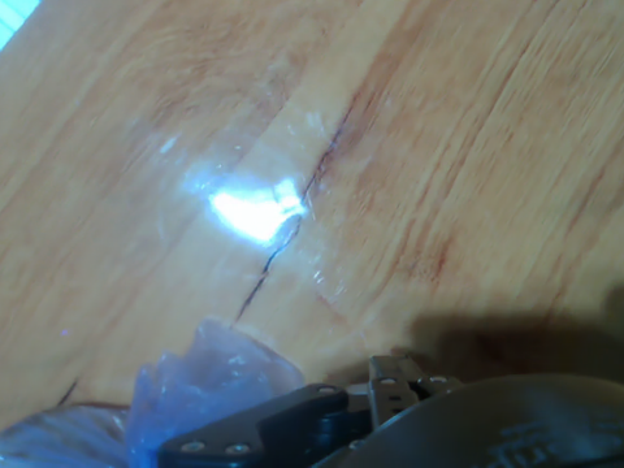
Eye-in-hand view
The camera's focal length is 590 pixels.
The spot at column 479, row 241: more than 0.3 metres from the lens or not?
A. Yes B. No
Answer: A
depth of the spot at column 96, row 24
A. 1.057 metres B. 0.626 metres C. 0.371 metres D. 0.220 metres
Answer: C
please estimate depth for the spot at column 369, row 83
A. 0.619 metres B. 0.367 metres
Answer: B
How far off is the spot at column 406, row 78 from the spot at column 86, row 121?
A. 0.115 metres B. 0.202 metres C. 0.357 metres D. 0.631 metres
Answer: B
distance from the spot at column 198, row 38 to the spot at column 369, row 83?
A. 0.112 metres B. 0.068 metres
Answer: A
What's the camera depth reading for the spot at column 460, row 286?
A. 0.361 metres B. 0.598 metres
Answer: A
